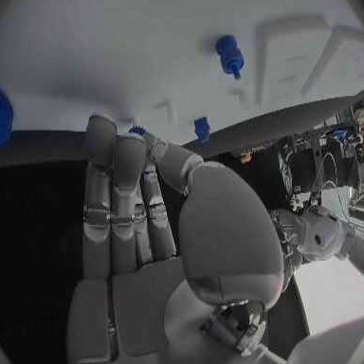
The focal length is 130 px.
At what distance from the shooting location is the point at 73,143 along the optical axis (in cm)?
12.7

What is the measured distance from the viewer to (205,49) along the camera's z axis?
0.201 feet

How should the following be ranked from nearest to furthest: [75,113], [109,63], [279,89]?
[109,63], [75,113], [279,89]

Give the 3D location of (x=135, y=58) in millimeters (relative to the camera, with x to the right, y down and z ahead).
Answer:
(-26, -56, 56)

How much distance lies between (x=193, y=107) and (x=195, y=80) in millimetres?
42

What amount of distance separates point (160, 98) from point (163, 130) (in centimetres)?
7.0

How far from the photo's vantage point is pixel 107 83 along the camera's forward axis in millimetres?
66

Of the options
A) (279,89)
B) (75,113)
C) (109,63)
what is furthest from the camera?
(279,89)

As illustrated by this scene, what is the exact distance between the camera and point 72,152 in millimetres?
147

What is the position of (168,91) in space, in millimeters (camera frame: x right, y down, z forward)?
(-11, -59, 94)

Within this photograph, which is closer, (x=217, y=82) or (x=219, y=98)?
(x=217, y=82)

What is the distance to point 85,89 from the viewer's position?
0.061 m

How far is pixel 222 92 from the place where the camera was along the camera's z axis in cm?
11.1

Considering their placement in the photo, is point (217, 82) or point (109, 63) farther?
point (217, 82)

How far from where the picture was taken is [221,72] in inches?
3.26

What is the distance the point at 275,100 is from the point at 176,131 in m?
0.145

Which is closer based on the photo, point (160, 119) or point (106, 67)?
point (106, 67)

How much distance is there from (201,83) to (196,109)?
0.043 metres

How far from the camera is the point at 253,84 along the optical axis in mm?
100

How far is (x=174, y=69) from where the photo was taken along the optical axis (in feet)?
0.241

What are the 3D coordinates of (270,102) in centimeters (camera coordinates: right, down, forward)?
(11.8, -8.5, 13.5)

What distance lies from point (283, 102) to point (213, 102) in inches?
4.40

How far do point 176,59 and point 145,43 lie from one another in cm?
2.3
